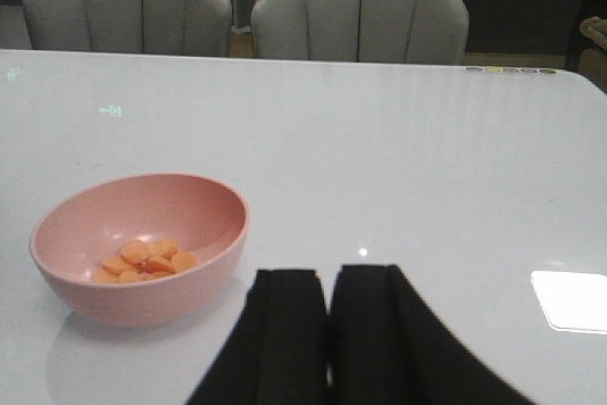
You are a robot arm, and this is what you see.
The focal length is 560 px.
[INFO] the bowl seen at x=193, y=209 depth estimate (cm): 42.1
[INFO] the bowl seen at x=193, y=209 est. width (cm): 12.2
